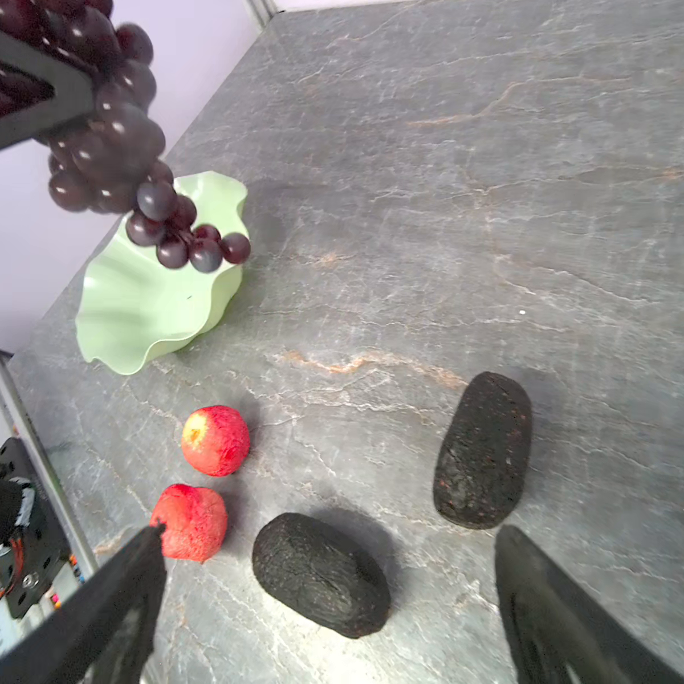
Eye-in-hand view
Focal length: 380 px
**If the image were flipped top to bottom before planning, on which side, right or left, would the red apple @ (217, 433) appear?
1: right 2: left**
2: left

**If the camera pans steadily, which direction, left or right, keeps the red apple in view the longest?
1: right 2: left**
2: left

